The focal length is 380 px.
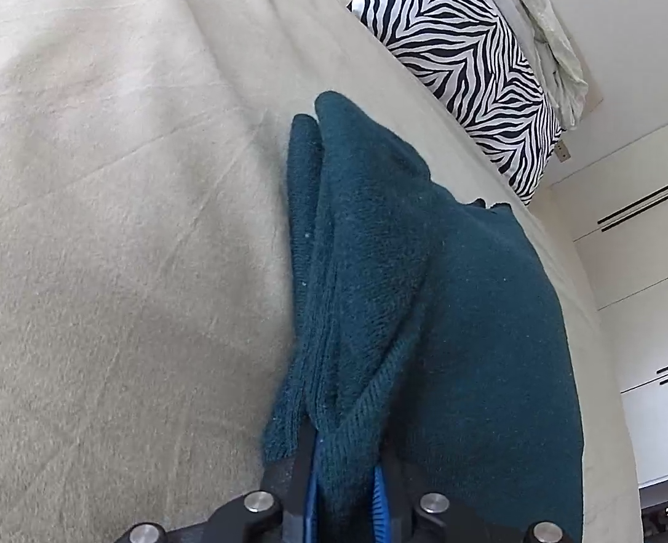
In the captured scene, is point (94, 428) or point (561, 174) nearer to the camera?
point (94, 428)

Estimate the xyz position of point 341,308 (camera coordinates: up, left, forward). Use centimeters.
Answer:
(-1.2, -0.2, 12.1)

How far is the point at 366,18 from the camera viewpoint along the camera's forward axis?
0.543 meters

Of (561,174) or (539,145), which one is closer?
(539,145)

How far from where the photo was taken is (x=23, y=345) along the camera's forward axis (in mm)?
61

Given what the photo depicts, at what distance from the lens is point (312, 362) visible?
4.36 inches

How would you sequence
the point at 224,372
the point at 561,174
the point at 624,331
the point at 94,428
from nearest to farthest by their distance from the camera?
the point at 94,428 < the point at 224,372 < the point at 624,331 < the point at 561,174

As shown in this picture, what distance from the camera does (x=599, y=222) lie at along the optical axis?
1.874m

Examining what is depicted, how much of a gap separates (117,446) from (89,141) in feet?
0.295

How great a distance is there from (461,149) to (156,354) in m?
0.525

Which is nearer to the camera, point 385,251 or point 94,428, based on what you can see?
point 94,428

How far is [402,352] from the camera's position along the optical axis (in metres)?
0.120

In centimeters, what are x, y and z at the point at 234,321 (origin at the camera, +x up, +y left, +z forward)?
(-1.4, 2.9, 10.7)

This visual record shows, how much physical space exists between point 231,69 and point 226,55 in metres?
0.015

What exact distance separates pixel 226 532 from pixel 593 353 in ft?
2.747

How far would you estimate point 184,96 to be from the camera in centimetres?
13.6

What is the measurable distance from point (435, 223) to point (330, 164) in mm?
59

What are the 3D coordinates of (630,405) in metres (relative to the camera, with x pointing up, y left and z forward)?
(-0.602, -1.507, 1.385)

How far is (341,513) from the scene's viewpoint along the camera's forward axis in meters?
0.084

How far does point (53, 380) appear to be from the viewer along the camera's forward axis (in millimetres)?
63

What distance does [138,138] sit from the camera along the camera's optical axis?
11.1cm

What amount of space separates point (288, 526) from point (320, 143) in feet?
0.506

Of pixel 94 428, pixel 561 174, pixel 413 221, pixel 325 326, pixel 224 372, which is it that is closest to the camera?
pixel 94 428
